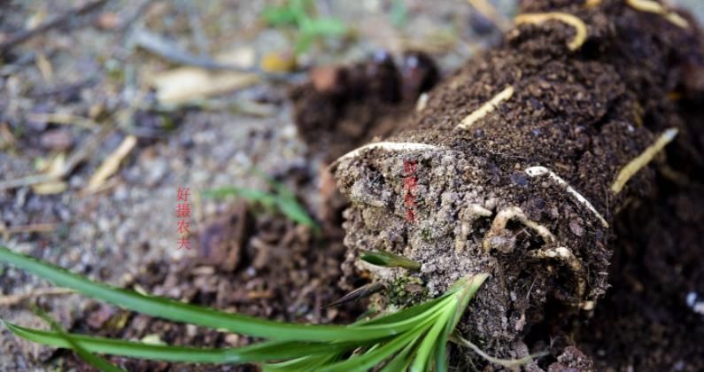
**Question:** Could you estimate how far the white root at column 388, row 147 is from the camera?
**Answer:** The white root at column 388, row 147 sits about 284 mm away.

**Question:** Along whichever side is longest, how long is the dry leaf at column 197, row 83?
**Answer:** close to 45 mm

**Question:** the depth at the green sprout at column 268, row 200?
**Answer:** Depth: 355 mm.

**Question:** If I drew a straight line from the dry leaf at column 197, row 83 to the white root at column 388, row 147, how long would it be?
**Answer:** They're about 149 mm apart.

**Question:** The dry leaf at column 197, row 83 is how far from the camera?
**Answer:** It's roughly 407 mm from the lens.

